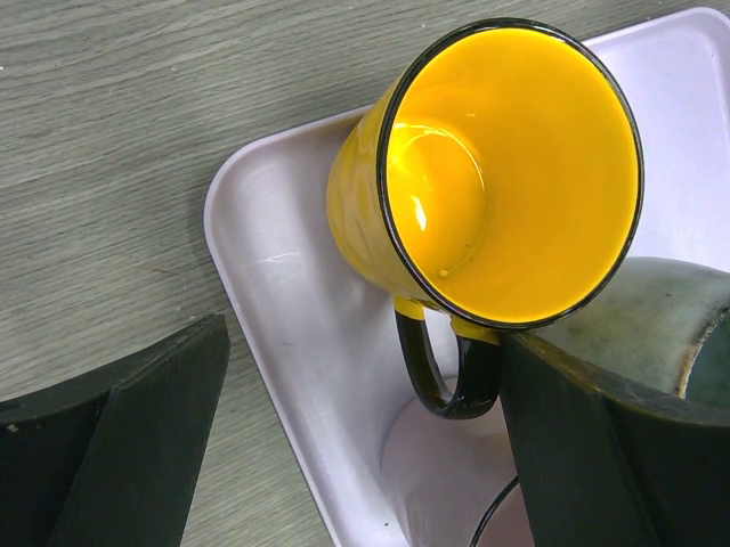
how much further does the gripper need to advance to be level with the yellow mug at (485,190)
Roughly 69 mm.
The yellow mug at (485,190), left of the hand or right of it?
Right.
